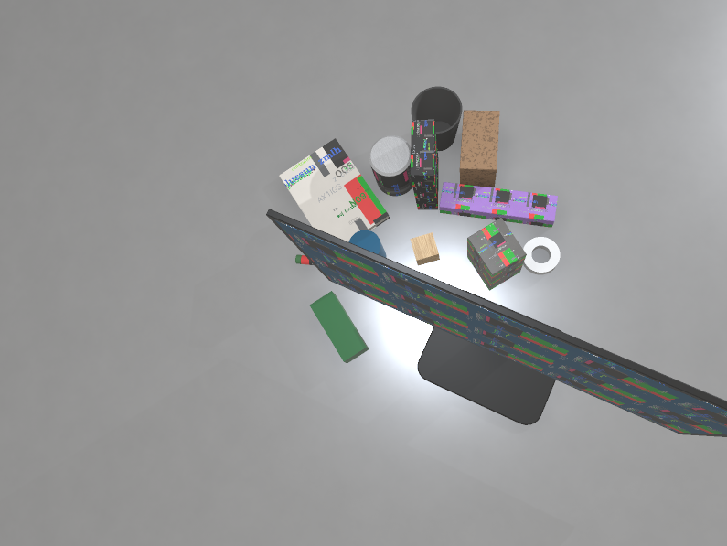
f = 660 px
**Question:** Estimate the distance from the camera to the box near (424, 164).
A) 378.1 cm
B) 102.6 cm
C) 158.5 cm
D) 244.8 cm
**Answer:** B

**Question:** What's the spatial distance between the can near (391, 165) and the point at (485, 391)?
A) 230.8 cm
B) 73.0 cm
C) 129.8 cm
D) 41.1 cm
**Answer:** D

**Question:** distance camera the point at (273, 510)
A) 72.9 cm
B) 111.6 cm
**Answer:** B

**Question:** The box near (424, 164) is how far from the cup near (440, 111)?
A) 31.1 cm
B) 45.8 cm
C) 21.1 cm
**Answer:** C

